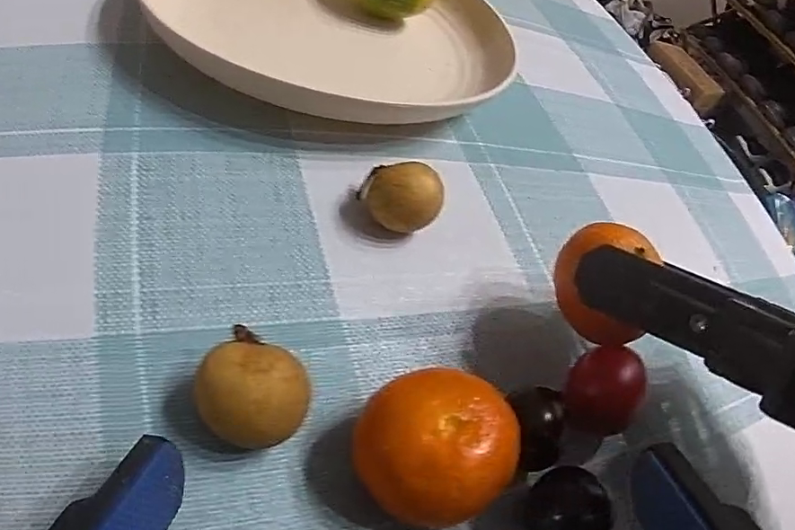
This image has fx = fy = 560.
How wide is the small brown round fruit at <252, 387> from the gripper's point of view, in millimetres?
Something like 27 millimetres.
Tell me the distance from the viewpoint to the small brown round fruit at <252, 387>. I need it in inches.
It's 4.8 inches away.
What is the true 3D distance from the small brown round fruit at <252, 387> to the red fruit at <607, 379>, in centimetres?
Straight line: 10.6 centimetres.
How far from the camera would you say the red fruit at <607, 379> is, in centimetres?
I'd estimate 16.3 centimetres.
